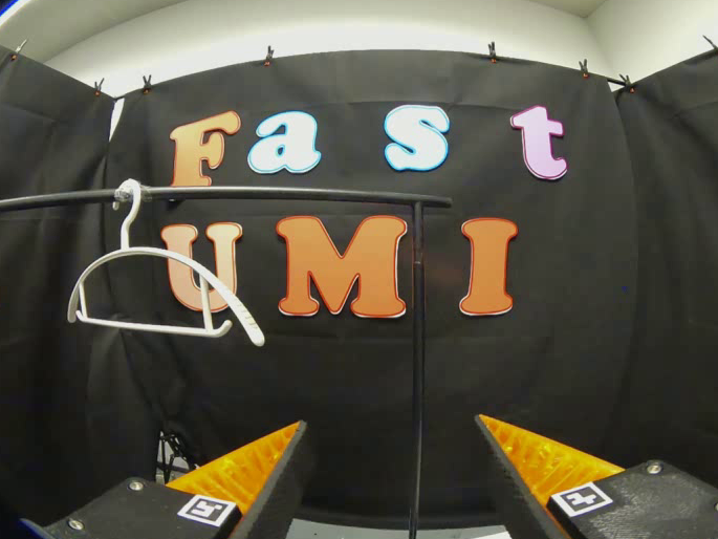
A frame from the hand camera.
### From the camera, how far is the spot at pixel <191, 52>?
101.0 centimetres

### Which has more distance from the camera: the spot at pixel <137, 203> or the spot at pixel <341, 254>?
The spot at pixel <341, 254>

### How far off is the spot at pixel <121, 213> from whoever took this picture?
105.0 centimetres

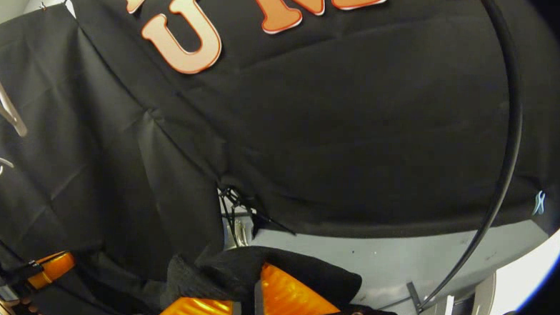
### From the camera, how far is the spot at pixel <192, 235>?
103.7 centimetres

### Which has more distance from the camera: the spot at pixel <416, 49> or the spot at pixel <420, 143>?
The spot at pixel <420, 143>

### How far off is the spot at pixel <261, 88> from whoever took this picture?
69.1 centimetres

